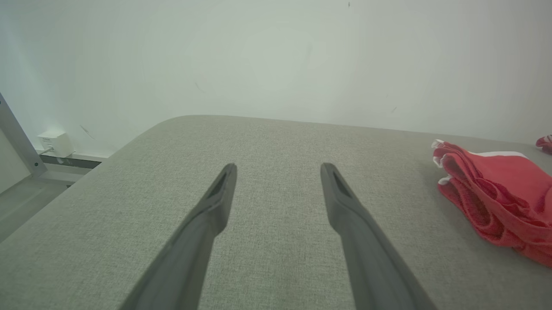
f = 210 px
**Question:** Which object, the small white box at (54, 144) or the surface at (304, 57), has more distance to the camera?
**Answer:** the small white box at (54, 144)

**Question:** The surface at (52, 165) further away than the surface at (403, 23)? True or false?
**Answer:** true

**Question:** Quick check: how far is the small white box at (54, 144) from the surface at (228, 153)?
**Answer:** ~84.1 cm

**Question:** Depth check: is the surface at (228, 153) in front of the surface at (455, 166) from the camera's point of view? True or false?
**Answer:** false

**Question:** distance from camera to the surface at (220, 214)?
**Answer:** ~8.6 cm

**Question:** So how far away from us is the surface at (62, 149) in this picture?
**Answer:** ~74.8 cm

**Question:** Tell me the distance between the surface at (403, 23) and the surface at (62, 149).
**Answer:** ~118.3 cm

